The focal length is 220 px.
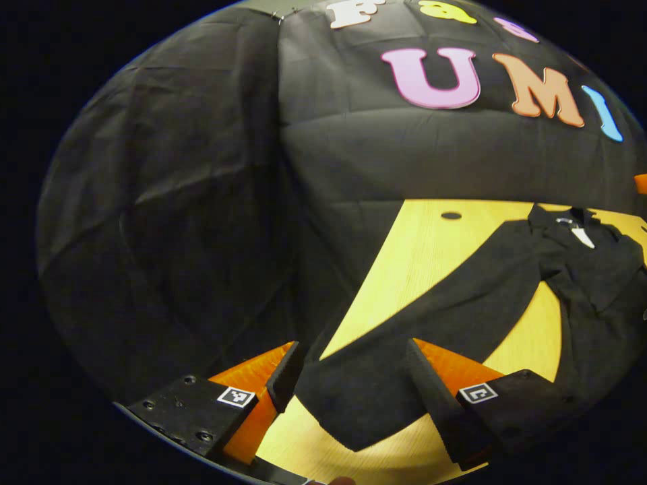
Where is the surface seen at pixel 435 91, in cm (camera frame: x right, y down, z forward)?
(31.0, -52.4, 41.7)

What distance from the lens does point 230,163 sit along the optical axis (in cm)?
44.6

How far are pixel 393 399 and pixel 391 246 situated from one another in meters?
0.30

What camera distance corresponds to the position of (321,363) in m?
0.20

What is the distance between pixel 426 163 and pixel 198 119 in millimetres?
636

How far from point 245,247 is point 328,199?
0.39 m

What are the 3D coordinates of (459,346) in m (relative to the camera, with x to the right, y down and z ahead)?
(0.138, 0.126, 0.165)

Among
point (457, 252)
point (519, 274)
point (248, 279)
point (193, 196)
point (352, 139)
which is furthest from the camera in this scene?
point (352, 139)

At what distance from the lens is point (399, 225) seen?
0.47m

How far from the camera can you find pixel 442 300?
23.0 cm

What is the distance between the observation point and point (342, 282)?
93.8 centimetres

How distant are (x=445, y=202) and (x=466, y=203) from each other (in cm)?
6.3

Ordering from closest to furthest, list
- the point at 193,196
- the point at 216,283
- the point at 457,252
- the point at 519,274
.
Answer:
the point at 519,274
the point at 457,252
the point at 193,196
the point at 216,283

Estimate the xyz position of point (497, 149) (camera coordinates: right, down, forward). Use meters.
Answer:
(0.498, -0.323, 0.415)

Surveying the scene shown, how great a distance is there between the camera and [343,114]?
58.3 centimetres

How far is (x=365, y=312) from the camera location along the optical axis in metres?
0.26

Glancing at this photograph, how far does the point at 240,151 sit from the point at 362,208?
0.45 meters

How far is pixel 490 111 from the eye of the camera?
35.9 cm

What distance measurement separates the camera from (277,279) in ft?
2.10

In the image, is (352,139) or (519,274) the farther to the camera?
(352,139)

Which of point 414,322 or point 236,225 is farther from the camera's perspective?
point 236,225

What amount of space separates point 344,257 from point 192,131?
0.74 meters

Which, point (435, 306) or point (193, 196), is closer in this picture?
point (435, 306)
